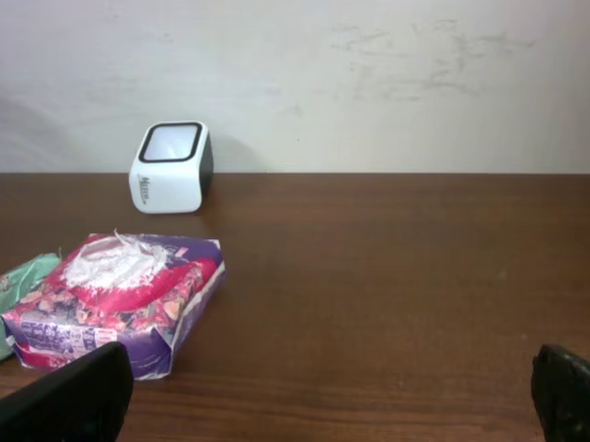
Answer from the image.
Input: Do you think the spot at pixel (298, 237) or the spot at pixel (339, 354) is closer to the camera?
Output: The closer one is the spot at pixel (339, 354).
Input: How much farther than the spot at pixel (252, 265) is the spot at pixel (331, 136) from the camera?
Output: 17.8 cm more distance.
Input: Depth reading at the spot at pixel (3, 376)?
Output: Approximately 32.2 cm.
